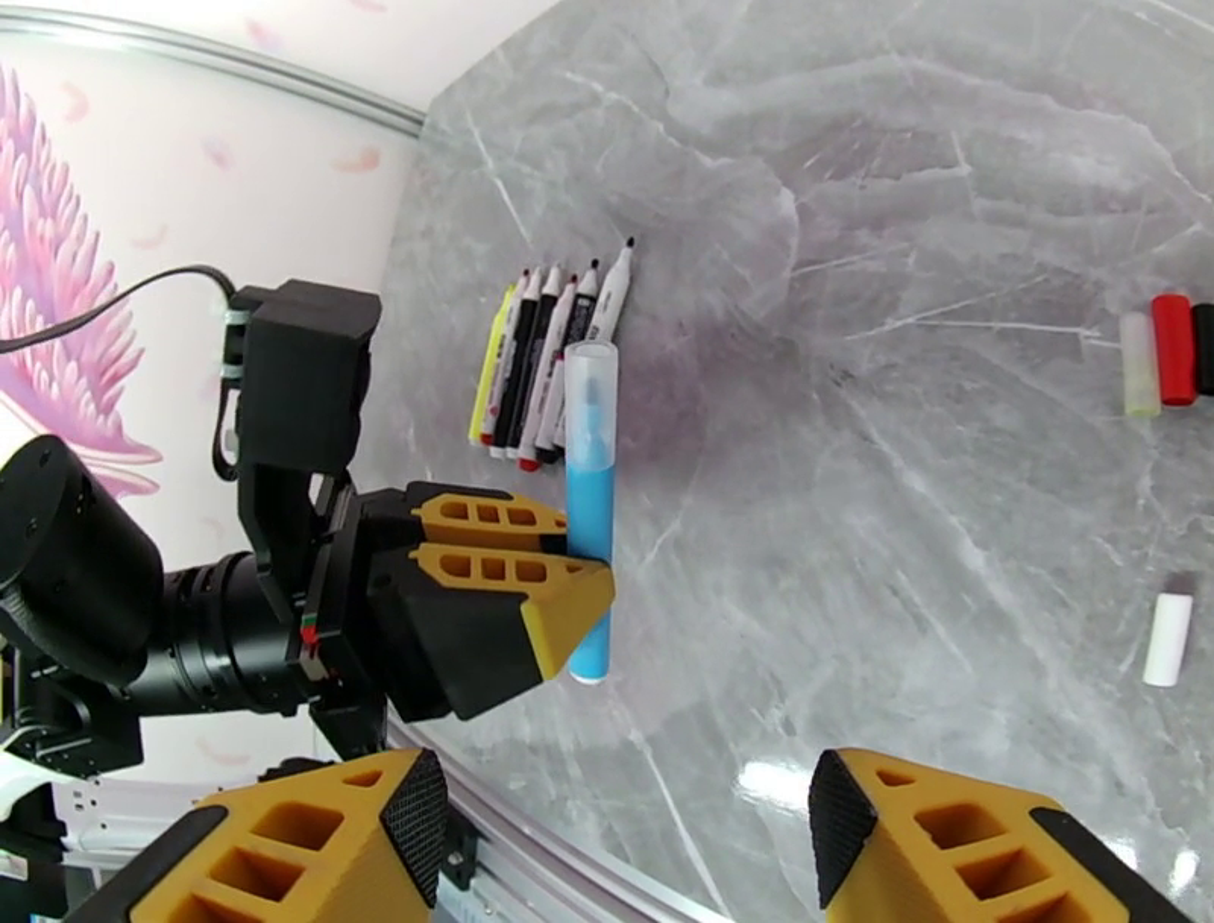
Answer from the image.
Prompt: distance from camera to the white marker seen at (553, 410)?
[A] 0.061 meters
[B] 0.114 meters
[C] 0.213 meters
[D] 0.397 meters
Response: [D] 0.397 meters

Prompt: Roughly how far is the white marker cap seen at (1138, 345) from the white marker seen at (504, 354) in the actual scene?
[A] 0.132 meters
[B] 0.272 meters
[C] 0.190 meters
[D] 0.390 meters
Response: [D] 0.390 meters

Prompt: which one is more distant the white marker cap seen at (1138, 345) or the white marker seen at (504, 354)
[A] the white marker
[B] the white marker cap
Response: [A] the white marker

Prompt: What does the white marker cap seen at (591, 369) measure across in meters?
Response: 0.015 meters

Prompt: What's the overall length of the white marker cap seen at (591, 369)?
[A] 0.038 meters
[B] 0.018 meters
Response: [A] 0.038 meters

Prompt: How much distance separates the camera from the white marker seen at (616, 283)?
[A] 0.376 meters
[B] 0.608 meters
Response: [A] 0.376 meters

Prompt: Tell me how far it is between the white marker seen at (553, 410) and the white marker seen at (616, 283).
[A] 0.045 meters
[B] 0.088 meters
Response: [B] 0.088 meters

